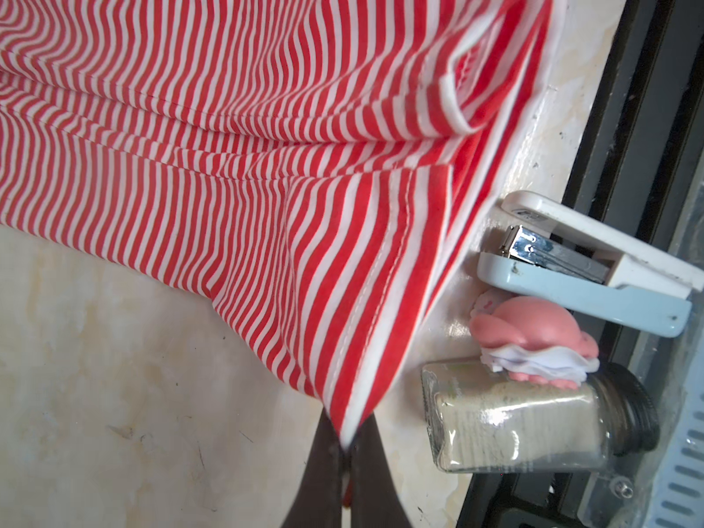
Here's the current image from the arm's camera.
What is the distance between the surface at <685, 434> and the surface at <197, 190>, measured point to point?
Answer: 33.9 centimeters
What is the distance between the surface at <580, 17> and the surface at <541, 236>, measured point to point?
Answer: 13.0 centimeters
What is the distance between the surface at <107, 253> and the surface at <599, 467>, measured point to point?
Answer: 32.2 centimeters
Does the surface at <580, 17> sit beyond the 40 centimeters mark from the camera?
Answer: nope
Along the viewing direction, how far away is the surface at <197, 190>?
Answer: 19.4 centimeters
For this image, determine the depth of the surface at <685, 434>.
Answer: 19.1 centimeters
